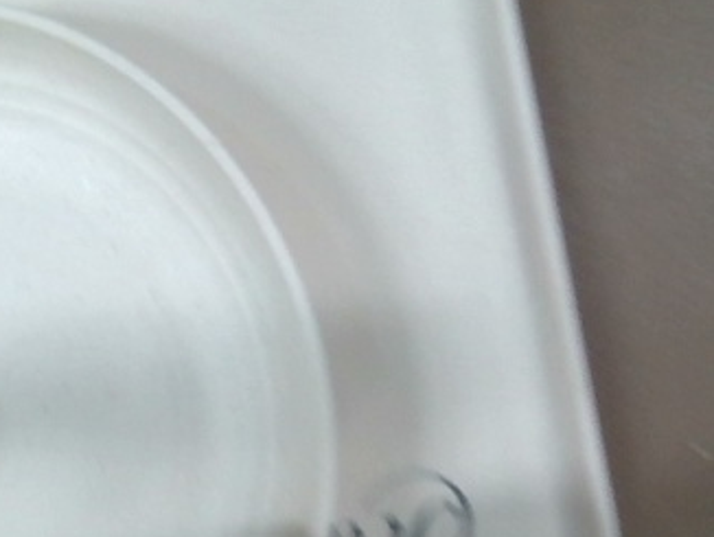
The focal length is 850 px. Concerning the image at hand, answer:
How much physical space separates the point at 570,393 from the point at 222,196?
91 mm

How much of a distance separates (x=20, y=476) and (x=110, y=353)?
0.136ft

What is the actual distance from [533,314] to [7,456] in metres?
0.135

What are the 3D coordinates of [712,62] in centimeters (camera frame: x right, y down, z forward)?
(7.4, -4.3, 19.3)

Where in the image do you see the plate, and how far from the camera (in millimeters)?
(97, 378), 204 millimeters

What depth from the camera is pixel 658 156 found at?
0.194m

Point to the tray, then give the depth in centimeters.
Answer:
(511, 378), 19.4 centimeters

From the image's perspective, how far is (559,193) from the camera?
19.6 centimetres

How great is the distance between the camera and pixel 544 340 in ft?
0.636

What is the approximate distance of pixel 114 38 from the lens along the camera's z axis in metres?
0.205

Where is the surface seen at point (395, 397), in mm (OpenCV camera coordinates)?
(9, 30, 196)

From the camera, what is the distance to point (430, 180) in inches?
7.72

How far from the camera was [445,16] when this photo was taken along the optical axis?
0.644 ft

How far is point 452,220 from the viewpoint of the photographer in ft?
0.641

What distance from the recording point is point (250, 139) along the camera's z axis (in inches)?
7.87

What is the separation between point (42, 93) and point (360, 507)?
0.127 metres
